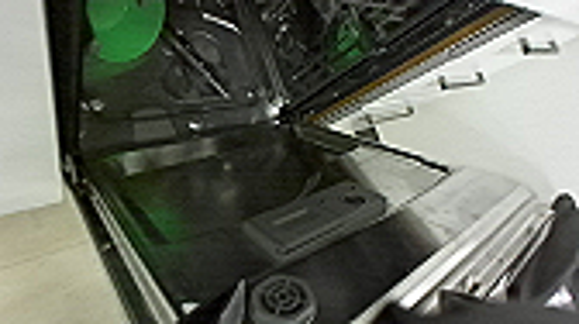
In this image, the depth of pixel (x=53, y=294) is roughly 71.9 centimetres.
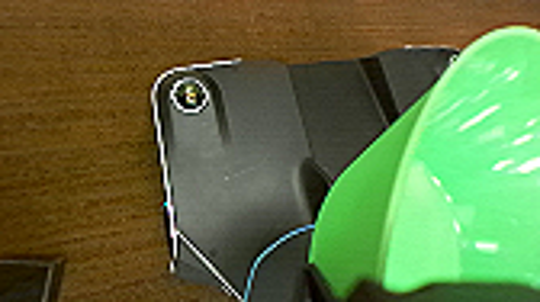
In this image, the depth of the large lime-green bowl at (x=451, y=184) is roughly 18.3 centimetres.
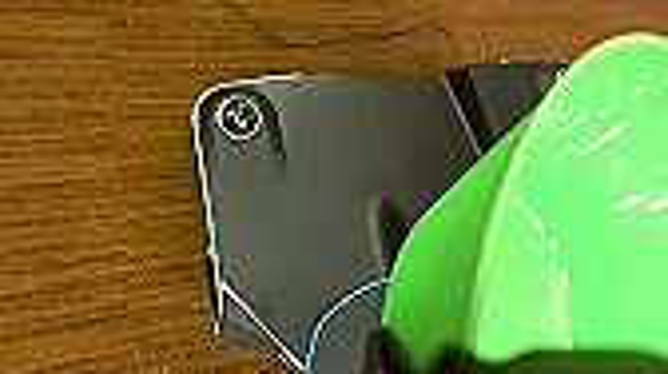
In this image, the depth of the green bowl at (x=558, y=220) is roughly 17.1 centimetres.
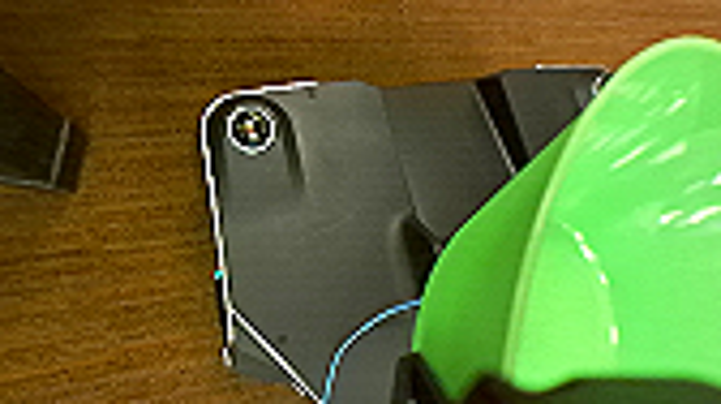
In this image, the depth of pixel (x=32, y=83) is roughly 71.8 centimetres.
